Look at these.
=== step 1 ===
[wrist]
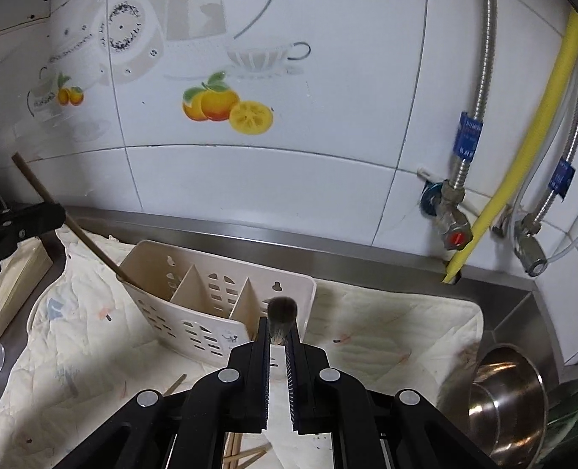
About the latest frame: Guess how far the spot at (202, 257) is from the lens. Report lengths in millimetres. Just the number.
254
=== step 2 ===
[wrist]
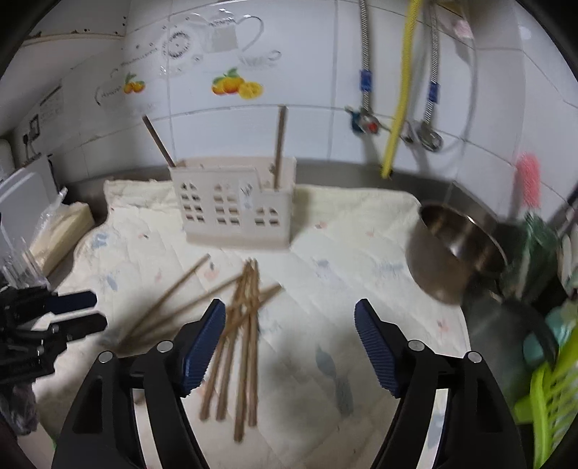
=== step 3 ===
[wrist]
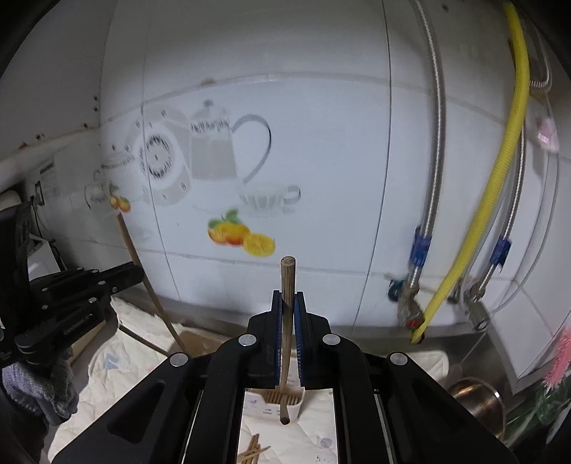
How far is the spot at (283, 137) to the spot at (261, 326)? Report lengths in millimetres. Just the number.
206
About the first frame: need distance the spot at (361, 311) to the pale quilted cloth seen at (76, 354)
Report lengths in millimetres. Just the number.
432
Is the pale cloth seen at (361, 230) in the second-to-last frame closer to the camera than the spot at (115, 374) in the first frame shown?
No
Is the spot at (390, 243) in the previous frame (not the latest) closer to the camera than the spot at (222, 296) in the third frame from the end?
No
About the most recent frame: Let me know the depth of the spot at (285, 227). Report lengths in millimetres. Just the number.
281
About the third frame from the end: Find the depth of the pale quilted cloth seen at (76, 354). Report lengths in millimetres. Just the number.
262
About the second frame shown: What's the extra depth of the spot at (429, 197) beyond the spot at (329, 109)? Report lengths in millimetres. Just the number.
70
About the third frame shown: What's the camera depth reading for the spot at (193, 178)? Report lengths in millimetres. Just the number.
269
